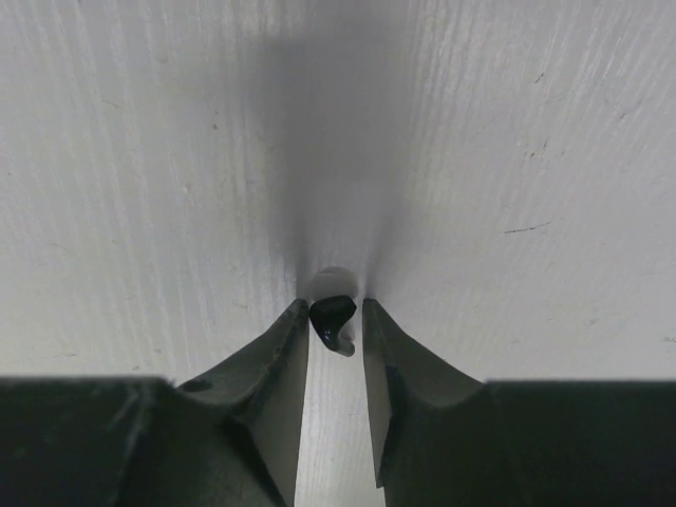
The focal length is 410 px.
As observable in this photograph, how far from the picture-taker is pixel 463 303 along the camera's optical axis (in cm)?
15.1

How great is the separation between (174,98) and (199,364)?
11.1 cm

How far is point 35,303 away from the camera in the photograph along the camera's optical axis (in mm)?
150

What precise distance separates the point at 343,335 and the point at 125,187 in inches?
3.51

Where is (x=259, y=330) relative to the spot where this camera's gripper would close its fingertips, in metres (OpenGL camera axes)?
(-0.030, -0.011, -0.010)

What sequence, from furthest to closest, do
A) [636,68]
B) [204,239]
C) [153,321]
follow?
[153,321]
[204,239]
[636,68]

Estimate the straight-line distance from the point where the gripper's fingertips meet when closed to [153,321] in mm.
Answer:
70

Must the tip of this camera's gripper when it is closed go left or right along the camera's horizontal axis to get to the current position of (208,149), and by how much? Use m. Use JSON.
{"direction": "left", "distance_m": 0.035}

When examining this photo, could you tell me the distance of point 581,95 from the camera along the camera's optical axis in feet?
0.343

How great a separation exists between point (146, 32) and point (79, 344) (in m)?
0.127

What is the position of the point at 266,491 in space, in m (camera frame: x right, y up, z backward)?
(-0.013, -0.041, -0.070)

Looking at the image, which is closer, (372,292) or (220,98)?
(220,98)

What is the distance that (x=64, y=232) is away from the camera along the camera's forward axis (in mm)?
130

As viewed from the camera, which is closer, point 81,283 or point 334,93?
point 334,93

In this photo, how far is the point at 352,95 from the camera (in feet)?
0.343

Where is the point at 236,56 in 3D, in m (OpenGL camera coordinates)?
(-0.025, 0.048, -0.098)

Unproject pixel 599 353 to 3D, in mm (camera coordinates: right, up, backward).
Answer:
(108, -40, -169)

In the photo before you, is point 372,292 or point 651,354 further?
point 651,354

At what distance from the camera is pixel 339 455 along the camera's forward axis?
0.729ft

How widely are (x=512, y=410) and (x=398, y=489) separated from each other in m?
0.051

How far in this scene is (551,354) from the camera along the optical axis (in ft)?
0.555

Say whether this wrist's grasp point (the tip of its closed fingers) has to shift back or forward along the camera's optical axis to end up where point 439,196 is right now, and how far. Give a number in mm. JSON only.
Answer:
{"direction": "back", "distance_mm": 26}

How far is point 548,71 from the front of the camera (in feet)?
0.331

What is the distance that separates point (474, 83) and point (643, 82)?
43 mm

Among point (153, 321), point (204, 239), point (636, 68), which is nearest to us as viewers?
point (636, 68)

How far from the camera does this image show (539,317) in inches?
6.12

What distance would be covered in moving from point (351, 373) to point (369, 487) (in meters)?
0.116
